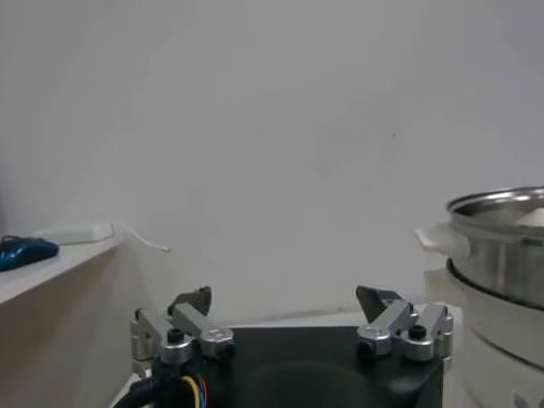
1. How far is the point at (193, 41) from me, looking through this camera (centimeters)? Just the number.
64.9
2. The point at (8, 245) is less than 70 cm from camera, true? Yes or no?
Yes
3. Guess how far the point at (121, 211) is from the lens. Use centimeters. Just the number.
67.9
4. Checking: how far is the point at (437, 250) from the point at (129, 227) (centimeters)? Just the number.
53.4
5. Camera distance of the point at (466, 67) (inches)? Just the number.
25.7
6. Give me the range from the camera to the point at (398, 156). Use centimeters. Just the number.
67.2
